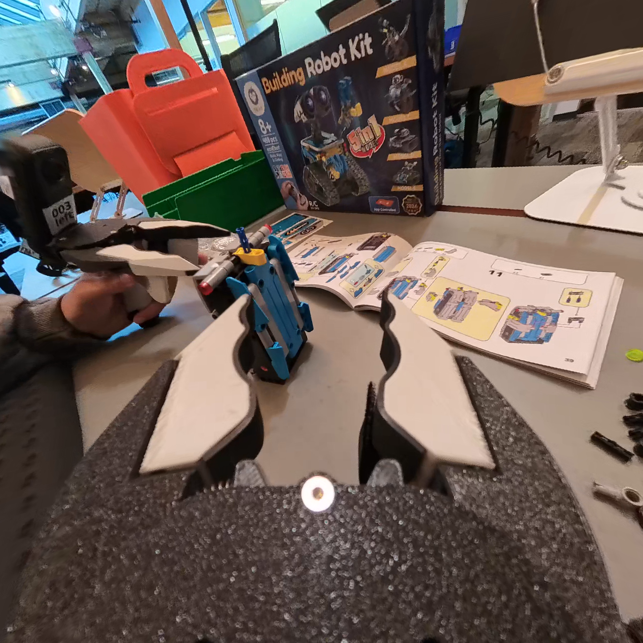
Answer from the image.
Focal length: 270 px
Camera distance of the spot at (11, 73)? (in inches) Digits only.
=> 167.0
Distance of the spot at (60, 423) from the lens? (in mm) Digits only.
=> 247
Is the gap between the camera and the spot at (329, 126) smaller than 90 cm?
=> Yes.
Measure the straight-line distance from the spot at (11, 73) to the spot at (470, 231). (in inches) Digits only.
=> 292.6
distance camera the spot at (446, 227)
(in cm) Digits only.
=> 36.0
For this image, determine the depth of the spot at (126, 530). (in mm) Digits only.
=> 50
